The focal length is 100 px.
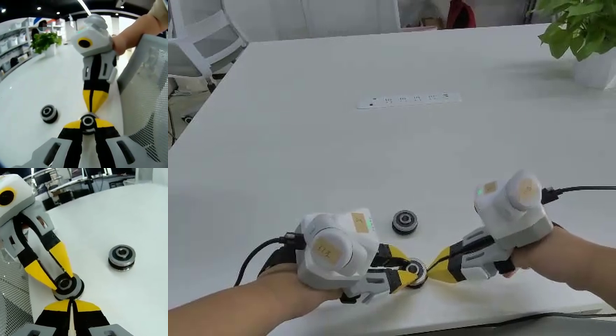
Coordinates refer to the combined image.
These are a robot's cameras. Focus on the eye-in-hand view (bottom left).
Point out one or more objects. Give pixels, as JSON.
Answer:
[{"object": "rubber ring", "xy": [80, 289]}]

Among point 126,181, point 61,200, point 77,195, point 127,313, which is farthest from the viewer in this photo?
point 61,200

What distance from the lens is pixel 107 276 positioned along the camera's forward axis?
0.149m

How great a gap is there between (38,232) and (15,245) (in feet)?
0.127

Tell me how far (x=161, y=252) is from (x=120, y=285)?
104mm

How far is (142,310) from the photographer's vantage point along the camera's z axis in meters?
0.097

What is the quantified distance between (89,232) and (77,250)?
0.063 meters

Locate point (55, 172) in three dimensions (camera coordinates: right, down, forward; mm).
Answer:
(-1109, -3397, 3349)

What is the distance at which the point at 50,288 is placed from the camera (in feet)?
0.504

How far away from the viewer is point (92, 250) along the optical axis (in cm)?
20.0

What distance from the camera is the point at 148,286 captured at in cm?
11.9

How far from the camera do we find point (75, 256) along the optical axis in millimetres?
197

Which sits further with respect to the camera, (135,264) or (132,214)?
(132,214)

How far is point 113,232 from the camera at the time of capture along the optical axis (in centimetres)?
22.8

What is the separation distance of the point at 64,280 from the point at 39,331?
0.309 ft

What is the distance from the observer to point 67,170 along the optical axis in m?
3.410

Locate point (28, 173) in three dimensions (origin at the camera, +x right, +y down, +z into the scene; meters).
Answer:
(-2.234, -3.340, 2.975)

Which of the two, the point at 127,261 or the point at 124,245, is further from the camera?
the point at 124,245
